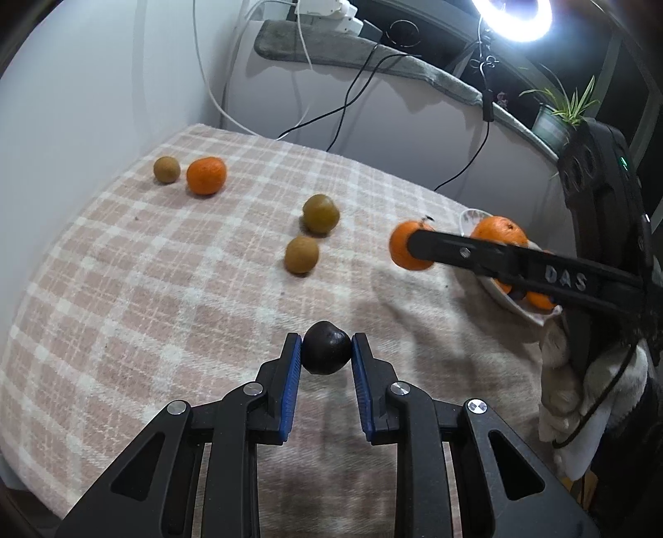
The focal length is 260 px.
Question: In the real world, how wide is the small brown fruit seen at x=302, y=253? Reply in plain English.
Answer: About 2.3 cm, judging by the image.

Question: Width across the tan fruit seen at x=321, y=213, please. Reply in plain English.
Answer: About 3.2 cm, judging by the image.

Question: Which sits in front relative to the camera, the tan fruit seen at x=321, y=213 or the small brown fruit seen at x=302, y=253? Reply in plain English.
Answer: The small brown fruit, it seems.

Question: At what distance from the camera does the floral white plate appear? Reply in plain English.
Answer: Close to 27.3 cm.

